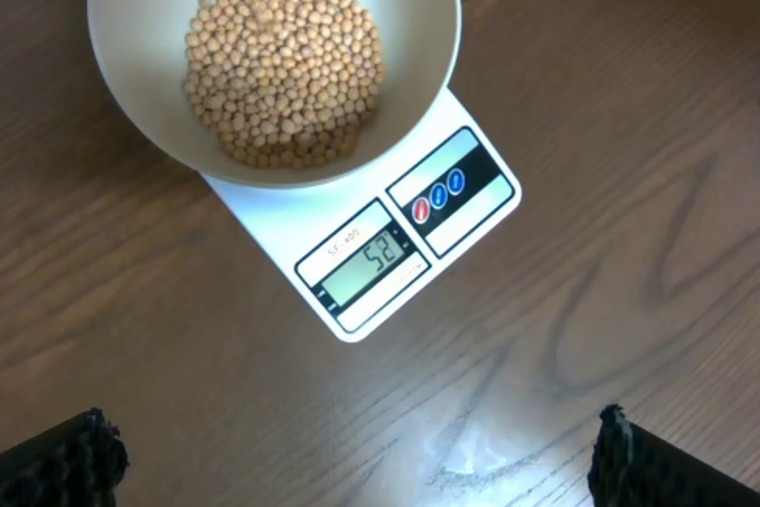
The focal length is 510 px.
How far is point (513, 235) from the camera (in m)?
0.335
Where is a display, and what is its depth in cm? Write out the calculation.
Location: (380, 254)
Endpoints: (331, 294), (396, 241)
Size in pixels = √((396 - 331)² + (294 - 241)²) = 84 px
Real size ≈ 5.1 cm
Depth = focal length · real size / size in pixels = 510 · 5.1 / 84 = 31.0 cm
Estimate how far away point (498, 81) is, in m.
0.341
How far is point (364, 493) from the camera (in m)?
0.317
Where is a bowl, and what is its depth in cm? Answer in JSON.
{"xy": [137, 17], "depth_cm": 24.8}
